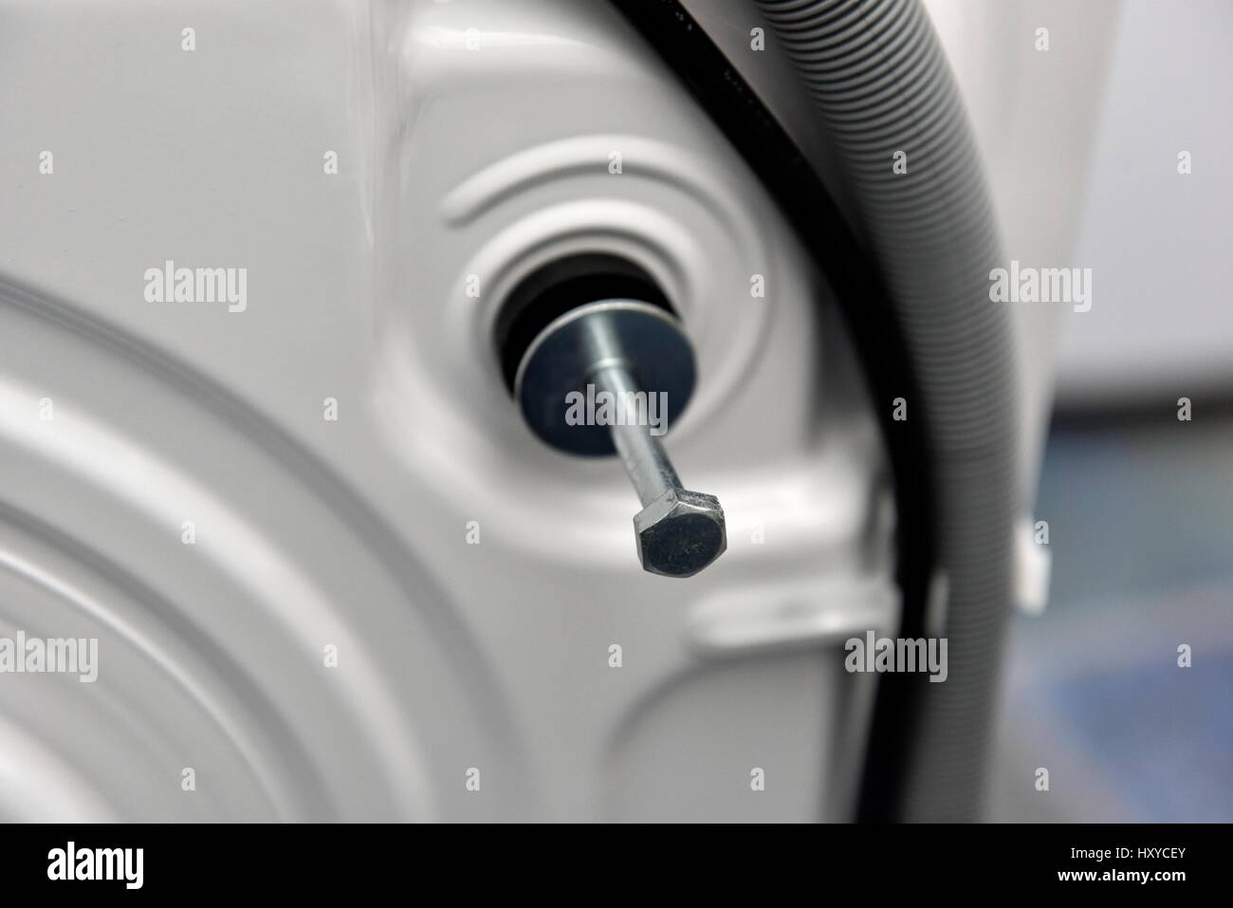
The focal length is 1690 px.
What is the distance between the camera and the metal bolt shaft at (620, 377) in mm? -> About 289 millimetres from the camera.
